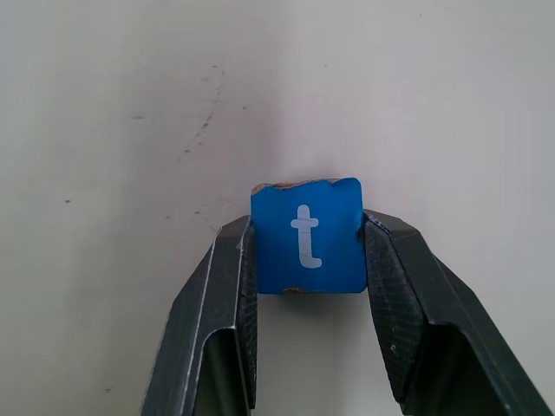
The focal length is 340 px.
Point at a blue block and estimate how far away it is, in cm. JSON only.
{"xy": [307, 223], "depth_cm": 9.4}
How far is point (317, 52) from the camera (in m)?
0.119
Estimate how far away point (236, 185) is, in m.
0.111
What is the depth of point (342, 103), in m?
0.116
